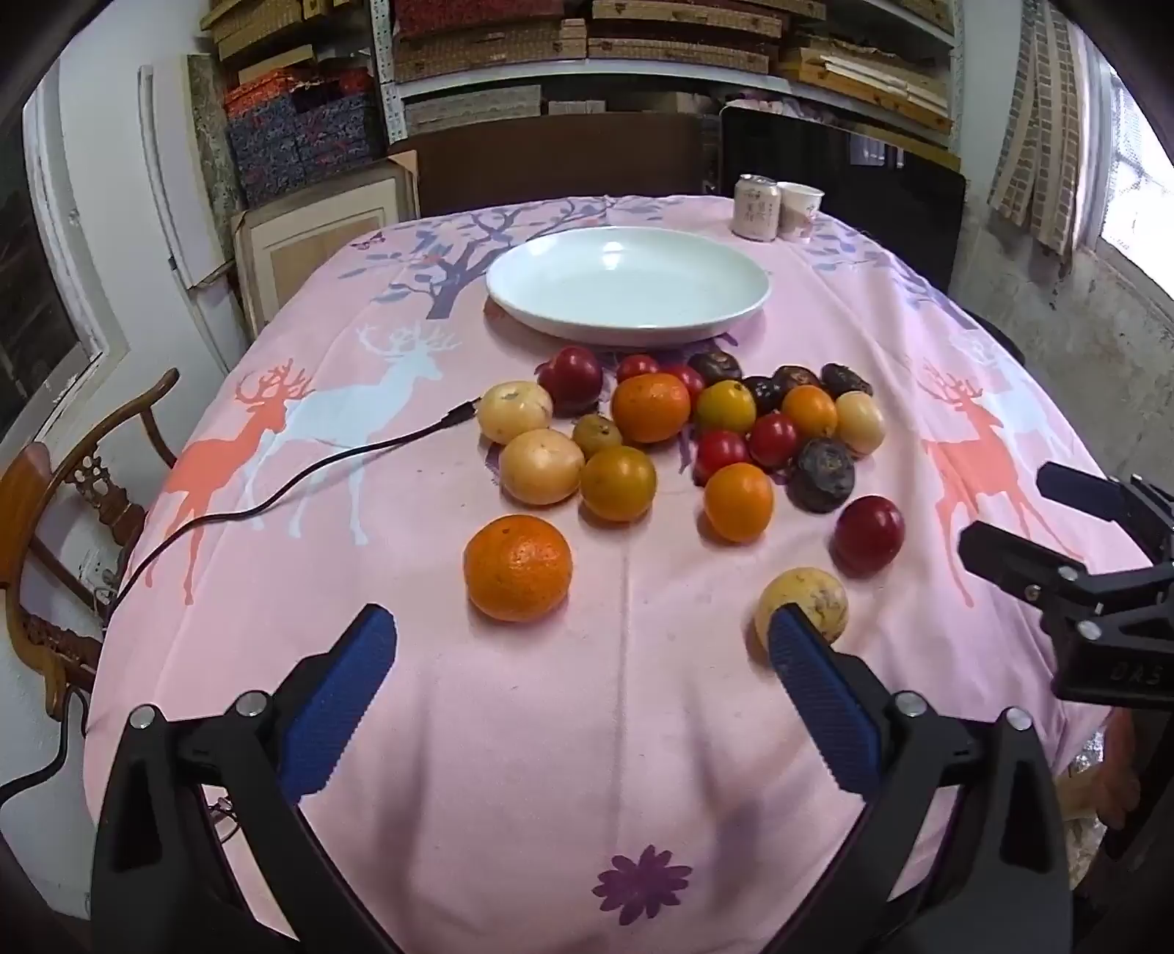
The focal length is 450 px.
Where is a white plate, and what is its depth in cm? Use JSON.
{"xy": [617, 286], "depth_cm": 40.4}
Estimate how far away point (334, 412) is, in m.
0.297
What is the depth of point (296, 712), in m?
0.061
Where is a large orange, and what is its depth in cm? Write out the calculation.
Location: (515, 561)
Endpoints: (464, 568), (571, 568)
Size in pixels = 571 - 464 = 107 px
Actual size ≈ 4.4 cm
Distance from the camera = focal length * actual size / size in pixels = 450 * 4.4 / 107 = 18.5 cm
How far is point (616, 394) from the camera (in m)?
0.252
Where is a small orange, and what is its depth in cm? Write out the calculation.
Location: (650, 405)
Endpoints: (611, 408), (690, 408)
Size in pixels = 690 - 611 = 79 px
Actual size ≈ 4.5 cm
Distance from the camera = focal length * actual size / size in pixels = 450 * 4.5 / 79 = 25.6 cm
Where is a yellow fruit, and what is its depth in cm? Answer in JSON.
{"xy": [817, 591], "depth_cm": 15.8}
